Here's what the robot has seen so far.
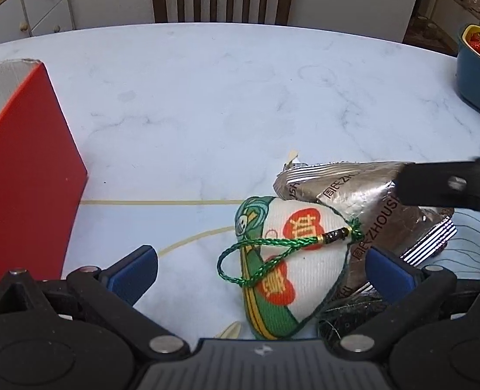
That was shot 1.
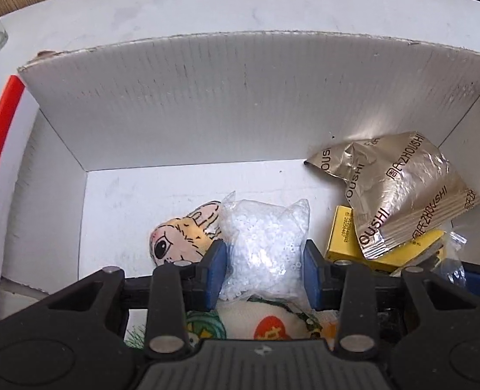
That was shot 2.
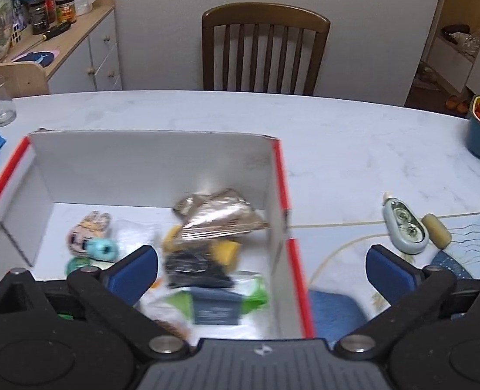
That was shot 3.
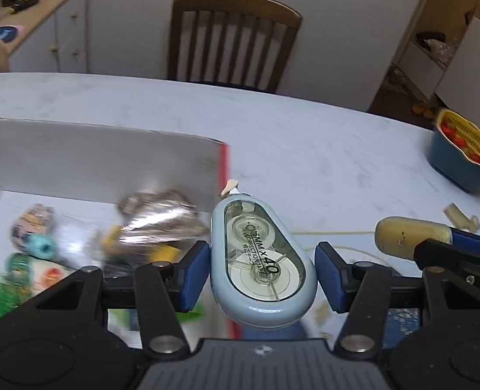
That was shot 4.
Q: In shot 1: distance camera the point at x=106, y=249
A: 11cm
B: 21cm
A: B
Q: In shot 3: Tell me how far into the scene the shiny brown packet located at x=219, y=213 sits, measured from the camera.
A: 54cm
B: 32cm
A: B
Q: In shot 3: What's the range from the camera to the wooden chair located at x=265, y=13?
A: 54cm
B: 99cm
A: B
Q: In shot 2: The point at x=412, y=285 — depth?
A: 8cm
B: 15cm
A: A
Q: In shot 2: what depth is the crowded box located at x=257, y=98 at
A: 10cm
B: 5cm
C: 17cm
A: C
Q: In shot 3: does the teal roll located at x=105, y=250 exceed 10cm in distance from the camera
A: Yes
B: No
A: A
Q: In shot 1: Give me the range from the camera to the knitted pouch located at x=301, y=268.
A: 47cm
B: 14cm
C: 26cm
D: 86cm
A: B
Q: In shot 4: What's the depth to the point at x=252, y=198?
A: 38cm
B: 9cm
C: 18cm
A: C
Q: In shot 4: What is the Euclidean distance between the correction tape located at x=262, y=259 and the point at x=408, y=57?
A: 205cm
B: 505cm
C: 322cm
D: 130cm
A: C
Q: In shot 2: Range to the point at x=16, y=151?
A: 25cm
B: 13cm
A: B
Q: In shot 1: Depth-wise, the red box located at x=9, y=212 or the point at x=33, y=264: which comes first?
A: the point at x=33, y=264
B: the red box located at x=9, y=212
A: B
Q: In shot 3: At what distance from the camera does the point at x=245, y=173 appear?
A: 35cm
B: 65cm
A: A
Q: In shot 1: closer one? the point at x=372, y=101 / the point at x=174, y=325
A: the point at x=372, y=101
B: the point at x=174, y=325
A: B
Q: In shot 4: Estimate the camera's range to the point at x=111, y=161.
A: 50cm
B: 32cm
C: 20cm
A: B
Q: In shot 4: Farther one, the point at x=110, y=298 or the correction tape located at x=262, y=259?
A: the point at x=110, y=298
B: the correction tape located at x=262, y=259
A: B
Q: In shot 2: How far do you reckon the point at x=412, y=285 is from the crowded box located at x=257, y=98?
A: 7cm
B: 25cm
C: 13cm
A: C
